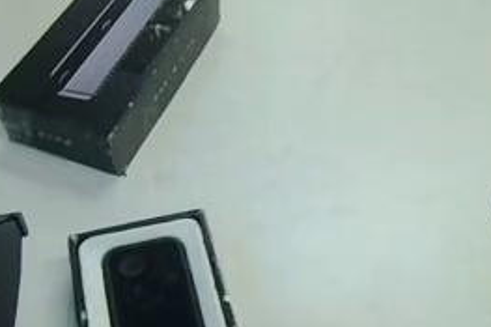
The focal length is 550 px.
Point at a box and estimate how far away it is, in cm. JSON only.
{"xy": [99, 79], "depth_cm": 23.0}
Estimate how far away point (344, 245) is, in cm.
22.9
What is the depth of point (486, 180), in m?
0.25
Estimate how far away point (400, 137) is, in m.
0.26
